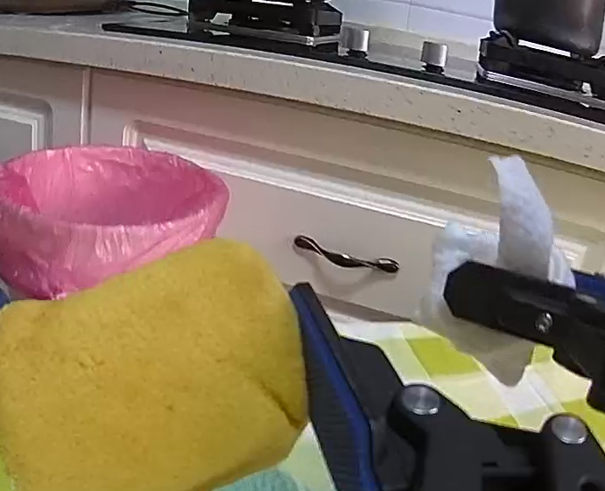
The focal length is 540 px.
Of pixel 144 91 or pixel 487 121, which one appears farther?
pixel 144 91

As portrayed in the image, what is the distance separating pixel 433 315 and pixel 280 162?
46.8 cm

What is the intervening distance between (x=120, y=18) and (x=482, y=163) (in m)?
0.67

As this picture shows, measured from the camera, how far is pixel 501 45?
27.29 inches

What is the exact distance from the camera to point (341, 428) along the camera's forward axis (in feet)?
0.29

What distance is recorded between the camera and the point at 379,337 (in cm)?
48.3

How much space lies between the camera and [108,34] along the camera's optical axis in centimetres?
60.6

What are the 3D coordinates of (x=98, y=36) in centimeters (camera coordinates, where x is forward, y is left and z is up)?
(59.1, 24.3, 25.6)

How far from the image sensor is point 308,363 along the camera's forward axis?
10.9 centimetres

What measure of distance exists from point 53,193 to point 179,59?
218mm

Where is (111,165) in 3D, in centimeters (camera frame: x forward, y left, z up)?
(61.6, 22.8, 9.5)

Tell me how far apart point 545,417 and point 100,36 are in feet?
2.08

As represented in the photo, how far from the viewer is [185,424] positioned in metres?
0.10

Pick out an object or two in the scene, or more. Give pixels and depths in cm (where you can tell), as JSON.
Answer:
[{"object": "pink-lined bin", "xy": [102, 217]}, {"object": "yellow sponge", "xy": [141, 388], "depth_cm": 9.7}, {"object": "crumpled white tissue", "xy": [523, 220], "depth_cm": 15.6}]

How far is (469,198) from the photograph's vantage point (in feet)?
1.92

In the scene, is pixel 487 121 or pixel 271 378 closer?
pixel 271 378

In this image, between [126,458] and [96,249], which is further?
[96,249]

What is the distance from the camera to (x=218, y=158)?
0.65 meters
